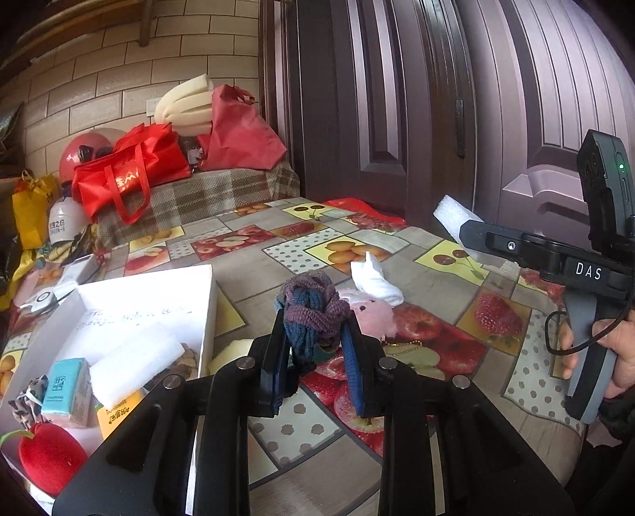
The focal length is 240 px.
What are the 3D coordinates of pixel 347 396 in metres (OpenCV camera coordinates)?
(0.026, 0.107, 0.169)

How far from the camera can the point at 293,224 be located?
1.841 feet

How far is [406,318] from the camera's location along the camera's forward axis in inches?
9.75

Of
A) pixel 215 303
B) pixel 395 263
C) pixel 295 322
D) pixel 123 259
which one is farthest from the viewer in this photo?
pixel 123 259

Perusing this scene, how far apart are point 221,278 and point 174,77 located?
1055mm

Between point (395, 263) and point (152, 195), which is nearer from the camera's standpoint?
point (395, 263)

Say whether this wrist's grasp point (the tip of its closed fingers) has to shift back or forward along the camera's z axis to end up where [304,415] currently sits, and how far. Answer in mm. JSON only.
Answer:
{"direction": "forward", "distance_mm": 25}

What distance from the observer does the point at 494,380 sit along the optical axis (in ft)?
0.51

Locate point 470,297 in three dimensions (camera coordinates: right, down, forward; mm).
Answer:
(201, 49, 267)

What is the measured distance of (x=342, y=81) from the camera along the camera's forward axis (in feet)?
2.63

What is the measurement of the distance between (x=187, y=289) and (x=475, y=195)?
1.973 feet

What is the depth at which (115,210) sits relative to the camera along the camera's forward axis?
55.7 centimetres

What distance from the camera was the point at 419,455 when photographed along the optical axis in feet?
0.13

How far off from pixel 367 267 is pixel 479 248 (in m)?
0.17

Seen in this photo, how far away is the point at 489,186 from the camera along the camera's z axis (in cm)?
50.6

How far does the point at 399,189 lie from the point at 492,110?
427 mm

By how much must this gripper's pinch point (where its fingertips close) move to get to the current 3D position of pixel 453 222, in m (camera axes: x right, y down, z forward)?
(0.096, -0.060, 0.018)

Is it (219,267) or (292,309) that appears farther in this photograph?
(219,267)

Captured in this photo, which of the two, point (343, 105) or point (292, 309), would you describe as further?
point (343, 105)

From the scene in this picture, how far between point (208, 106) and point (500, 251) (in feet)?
2.99

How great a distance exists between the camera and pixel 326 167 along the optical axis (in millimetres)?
933

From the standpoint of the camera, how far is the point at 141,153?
1.786 feet

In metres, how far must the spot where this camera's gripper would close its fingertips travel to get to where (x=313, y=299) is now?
0.04

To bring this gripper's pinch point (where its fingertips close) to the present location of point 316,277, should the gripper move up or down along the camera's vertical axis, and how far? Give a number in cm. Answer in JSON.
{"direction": "up", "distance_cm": 2.7}

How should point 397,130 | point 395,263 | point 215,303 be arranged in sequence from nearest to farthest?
1. point 215,303
2. point 395,263
3. point 397,130

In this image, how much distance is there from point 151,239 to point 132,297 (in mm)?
331

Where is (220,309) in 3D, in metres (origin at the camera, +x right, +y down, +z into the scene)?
(-0.115, 0.061, 0.282)
